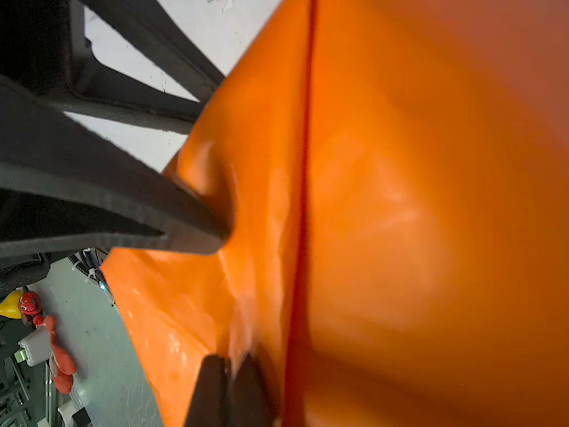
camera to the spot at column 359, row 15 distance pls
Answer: I'd estimate 57 millimeters.
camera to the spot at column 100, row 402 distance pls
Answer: I'd estimate 656 millimeters.
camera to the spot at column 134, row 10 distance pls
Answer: I'd estimate 85 millimeters.
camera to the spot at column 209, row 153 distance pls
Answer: I'd estimate 88 millimeters.
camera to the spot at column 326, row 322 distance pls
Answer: I'd estimate 75 millimeters.
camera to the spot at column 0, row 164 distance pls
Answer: I'd estimate 58 millimeters.
